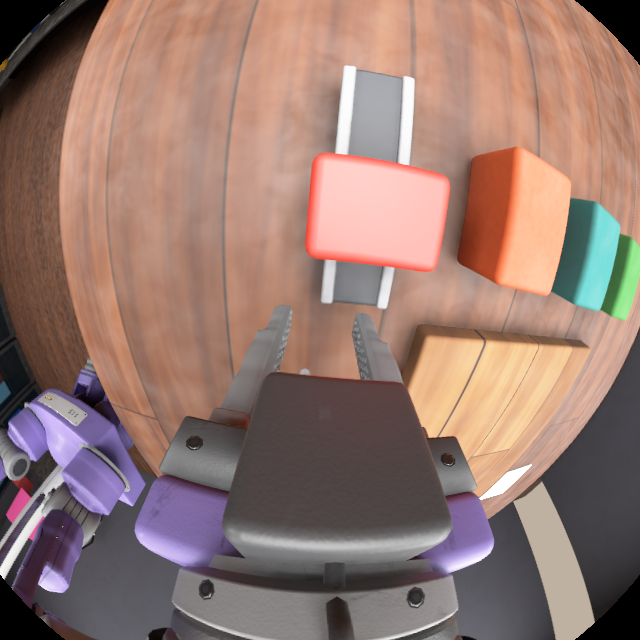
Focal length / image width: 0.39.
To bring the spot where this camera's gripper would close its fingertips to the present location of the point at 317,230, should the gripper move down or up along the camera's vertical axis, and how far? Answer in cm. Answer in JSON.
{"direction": "up", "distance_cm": 3.9}

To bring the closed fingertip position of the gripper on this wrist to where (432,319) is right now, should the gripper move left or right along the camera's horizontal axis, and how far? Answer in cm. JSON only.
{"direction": "right", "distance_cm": 9.4}

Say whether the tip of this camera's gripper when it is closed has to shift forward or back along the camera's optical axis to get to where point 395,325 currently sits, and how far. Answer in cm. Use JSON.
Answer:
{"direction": "forward", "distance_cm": 3.0}

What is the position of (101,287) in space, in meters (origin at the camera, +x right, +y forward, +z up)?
(-0.231, 0.187, 0.034)

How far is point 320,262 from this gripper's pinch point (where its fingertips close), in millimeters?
43

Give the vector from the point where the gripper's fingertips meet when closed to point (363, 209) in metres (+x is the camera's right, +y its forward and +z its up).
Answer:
(0.017, -0.072, 0.047)

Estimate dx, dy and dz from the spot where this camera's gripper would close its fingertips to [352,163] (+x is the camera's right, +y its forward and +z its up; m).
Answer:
(0.012, -0.080, 0.066)

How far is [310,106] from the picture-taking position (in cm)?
12.7

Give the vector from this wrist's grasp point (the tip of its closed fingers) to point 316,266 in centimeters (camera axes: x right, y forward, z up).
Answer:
(-0.4, 1.0, 4.0)

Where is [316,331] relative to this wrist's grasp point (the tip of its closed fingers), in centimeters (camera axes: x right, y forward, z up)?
(-0.5, 3.4, -0.9)

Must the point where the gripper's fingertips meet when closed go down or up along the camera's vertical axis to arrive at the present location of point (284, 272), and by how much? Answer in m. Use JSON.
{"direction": "up", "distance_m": 0.036}

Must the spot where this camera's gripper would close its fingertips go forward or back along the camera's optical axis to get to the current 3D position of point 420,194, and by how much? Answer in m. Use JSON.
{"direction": "back", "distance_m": 0.076}

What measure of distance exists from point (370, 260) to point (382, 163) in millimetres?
44

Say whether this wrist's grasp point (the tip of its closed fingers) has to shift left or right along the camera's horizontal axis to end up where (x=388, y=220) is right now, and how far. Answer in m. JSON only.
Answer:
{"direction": "right", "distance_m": 0.028}

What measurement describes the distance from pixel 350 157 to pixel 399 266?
54 millimetres

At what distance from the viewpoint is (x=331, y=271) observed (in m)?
0.150

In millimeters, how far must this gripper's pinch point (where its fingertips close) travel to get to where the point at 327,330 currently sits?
35

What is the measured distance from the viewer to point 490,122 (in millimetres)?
118

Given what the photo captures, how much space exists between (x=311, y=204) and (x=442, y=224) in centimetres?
6.0

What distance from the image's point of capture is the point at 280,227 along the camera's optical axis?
167 mm
